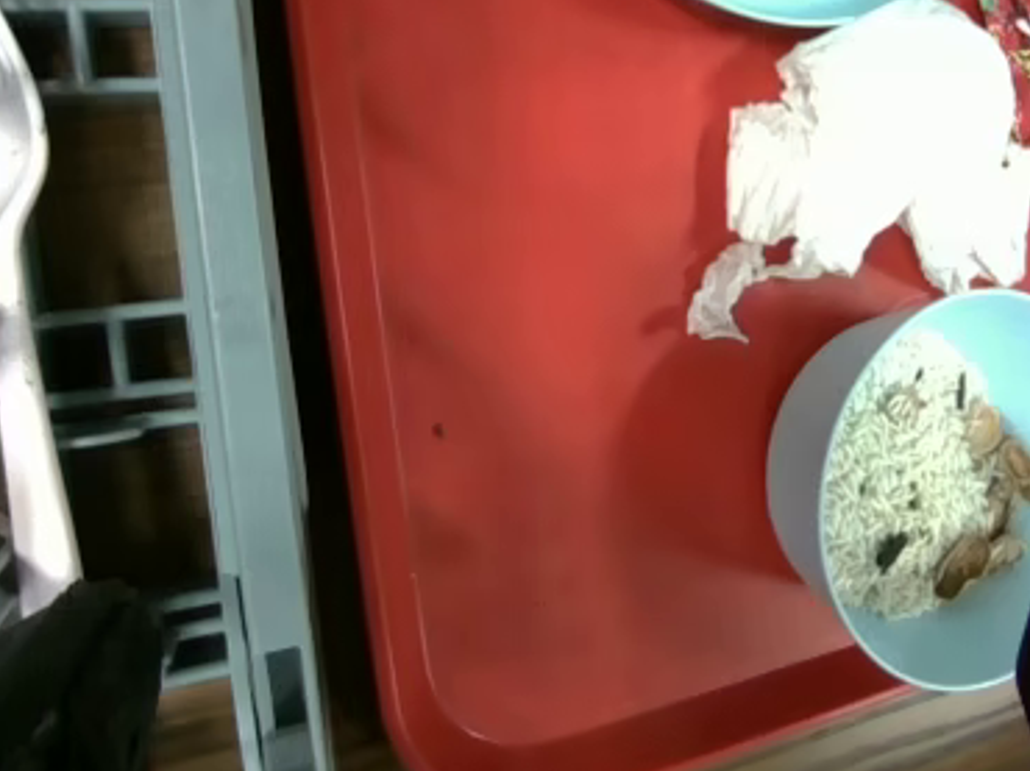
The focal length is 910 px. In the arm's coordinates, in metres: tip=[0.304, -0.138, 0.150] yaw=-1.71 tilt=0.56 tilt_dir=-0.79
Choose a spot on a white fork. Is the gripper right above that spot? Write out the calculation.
White fork: pixel (6, 279)
Where the gripper would land: (379, 429)
Error right in the picture ≈ -0.079 m
Error up in the picture ≈ 0.037 m
Picture right, in the arm's axes = (cos(yaw), sin(yaw)) = (cos(-1.71), sin(-1.71)) = (-0.139, -0.990)
Picture up, in the arm's axes = (-sin(yaw), cos(yaw)) = (0.990, -0.139)
Move = error right × picture right + error up × picture up = -0.079 × (-0.139, -0.990) + 0.037 × (0.990, -0.139) = (0.048, 0.073) m
Goal = tip + move = (0.304, -0.138) + (0.048, 0.073) = (0.352, -0.065) m
Length of the move = √(0.048² + 0.073²) = 0.087 m
Lined up (within 0.02 m)? 0.087 ≥ 0.02, so no
